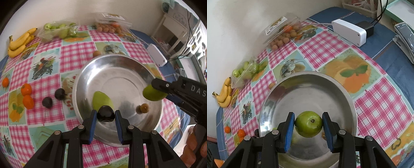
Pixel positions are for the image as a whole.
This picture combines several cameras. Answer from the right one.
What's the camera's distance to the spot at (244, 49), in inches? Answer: That's 15.2 inches.
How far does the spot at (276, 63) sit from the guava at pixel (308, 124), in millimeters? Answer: It comes to 286 millimeters.
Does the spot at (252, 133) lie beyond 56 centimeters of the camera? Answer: no
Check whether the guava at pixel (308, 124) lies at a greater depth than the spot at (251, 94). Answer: no
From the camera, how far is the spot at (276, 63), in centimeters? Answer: I'd estimate 32.6 centimeters.
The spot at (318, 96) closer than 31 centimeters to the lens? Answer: yes
